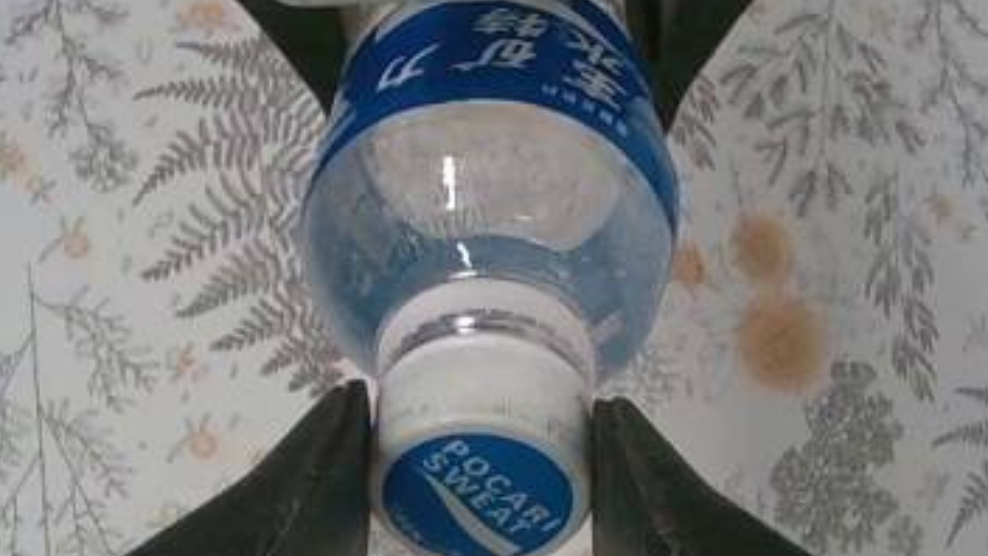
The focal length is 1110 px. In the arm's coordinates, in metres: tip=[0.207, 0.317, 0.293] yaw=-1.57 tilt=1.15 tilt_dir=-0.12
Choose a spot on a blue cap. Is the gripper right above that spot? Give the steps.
Blue cap: pixel (484, 461)
Where the gripper would land: (483, 421)
Error right in the image ≈ -0.002 m
Error up in the image ≈ -0.007 m
Image right, in the arm's axes = (cos(yaw), sin(yaw)) = (cos(-1.57), sin(-1.57)) = (0.001, -1.000)
Image up, in the arm's axes = (-sin(yaw), cos(yaw)) = (1.000, 0.001)
Move = error right · image right + error up · image up = -0.002 · (0.001, -1.000) + (-0.007) · (1.000, 0.001) = (-0.007, 0.002) m
Goal = tip + move = (0.207, 0.317) + (-0.007, 0.002) = (0.200, 0.319) m
Length of the move = √((-0.007)² + 0.002²) = 0.007 m
Lined up (within 0.02 m)? 0.007 < 0.02, so yes
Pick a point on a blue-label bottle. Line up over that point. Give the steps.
Blue-label bottle: pixel (492, 158)
Where the gripper would land: (483, 421)
Error right in the image ≈ 0.002 m
Error up in the image ≈ 0.040 m
Image right, in the arm's axes = (cos(yaw), sin(yaw)) = (cos(-1.57), sin(-1.57)) = (0.001, -1.000)
Image up, in the arm's axes = (-sin(yaw), cos(yaw)) = (1.000, 0.001)
Move = error right · image right + error up · image up = 0.002 · (0.001, -1.000) + 0.040 · (1.000, 0.001) = (0.040, -0.002) m
Goal = tip + move = (0.207, 0.317) + (0.040, -0.002) = (0.247, 0.315) m
Length of the move = √(0.040² + (-0.002)²) = 0.040 m
Lined up before the move (within 0.02 m)? 0.040 ≥ 0.02, so no
